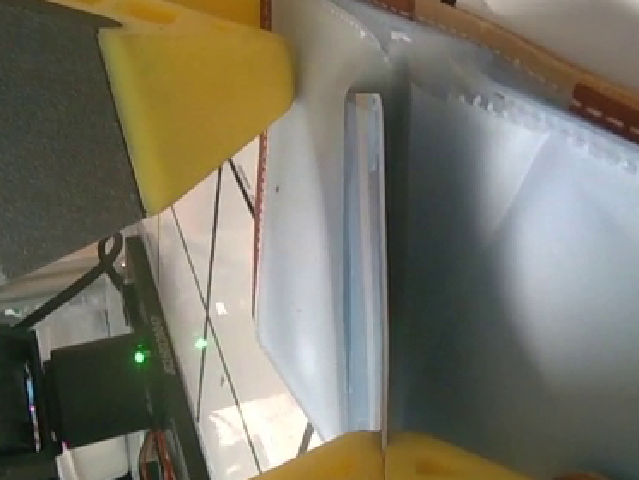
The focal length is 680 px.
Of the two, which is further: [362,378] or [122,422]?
[122,422]

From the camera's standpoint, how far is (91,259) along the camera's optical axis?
47.8 centimetres

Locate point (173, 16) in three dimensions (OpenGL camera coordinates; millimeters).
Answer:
(-27, 42, -126)

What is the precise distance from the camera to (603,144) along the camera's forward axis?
0.072 m

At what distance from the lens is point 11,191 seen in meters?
0.125

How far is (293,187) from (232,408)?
0.176m

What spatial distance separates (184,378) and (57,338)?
0.103 m

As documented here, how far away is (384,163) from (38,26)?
59 mm

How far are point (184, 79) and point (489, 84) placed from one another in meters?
0.059

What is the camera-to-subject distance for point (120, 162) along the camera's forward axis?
0.124 metres

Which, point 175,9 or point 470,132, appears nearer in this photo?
point 470,132

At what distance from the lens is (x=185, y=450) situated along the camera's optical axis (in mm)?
393

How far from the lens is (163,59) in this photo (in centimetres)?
11.8

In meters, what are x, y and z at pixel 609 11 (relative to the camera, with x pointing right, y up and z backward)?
(0.033, 0.026, -0.074)

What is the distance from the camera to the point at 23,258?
0.434 ft

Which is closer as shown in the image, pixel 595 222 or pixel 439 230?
pixel 595 222

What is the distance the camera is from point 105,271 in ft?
1.585
